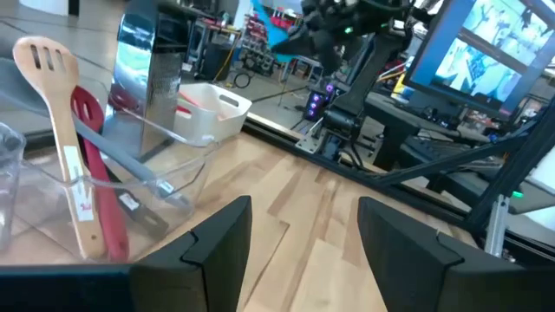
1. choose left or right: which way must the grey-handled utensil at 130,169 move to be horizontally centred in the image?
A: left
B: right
B: right
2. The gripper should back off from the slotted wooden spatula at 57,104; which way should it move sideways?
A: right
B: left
A: right
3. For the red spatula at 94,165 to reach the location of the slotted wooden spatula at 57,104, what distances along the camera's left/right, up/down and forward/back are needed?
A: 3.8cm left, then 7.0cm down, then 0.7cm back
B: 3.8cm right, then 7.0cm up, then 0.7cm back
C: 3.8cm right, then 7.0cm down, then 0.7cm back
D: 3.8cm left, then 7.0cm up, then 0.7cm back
D: 3.8cm left, then 7.0cm up, then 0.7cm back
